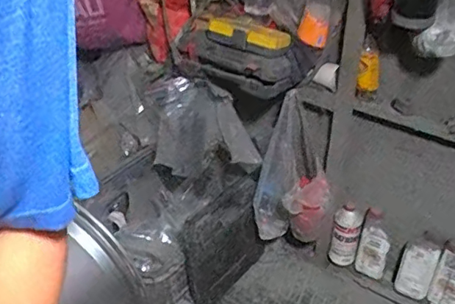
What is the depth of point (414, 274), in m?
1.484
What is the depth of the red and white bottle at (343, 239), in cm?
158.0
